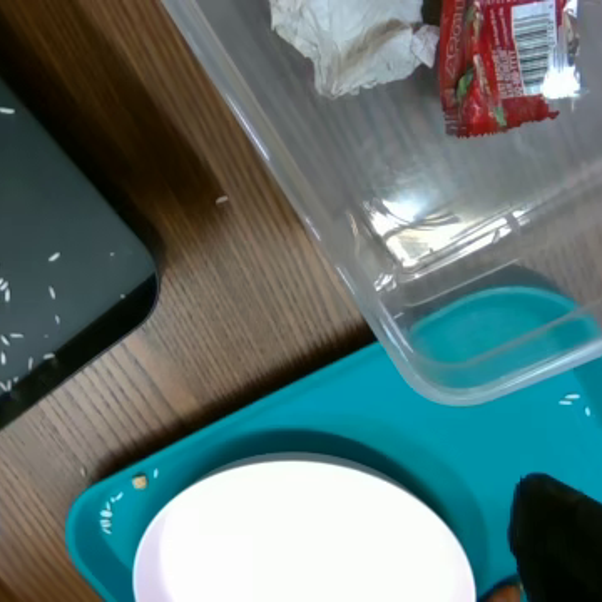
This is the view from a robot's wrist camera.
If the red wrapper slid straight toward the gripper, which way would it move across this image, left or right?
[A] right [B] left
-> [B] left
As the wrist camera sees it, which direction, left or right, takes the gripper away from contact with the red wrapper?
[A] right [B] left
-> [B] left
